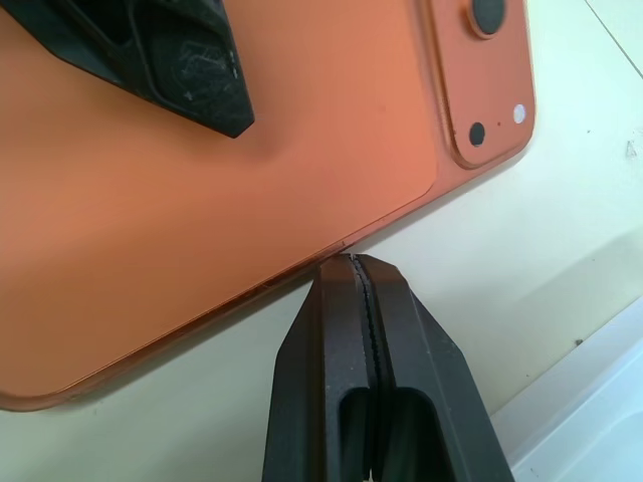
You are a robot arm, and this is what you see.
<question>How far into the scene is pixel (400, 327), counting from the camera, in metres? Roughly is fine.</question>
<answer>0.07</answer>
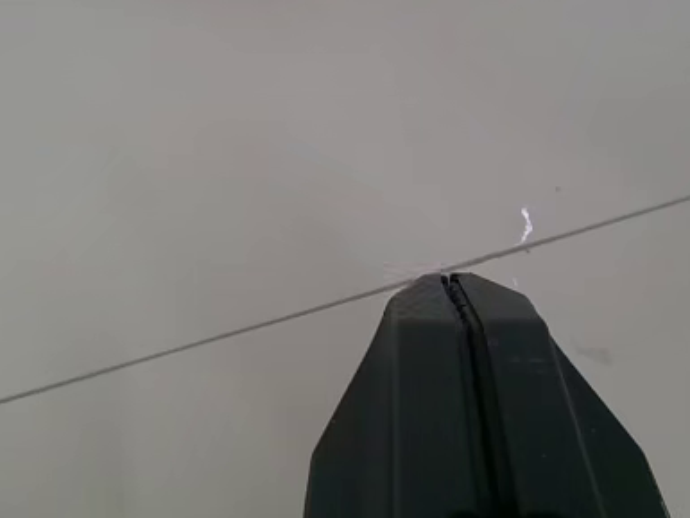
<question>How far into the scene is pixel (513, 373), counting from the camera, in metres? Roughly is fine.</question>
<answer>0.07</answer>
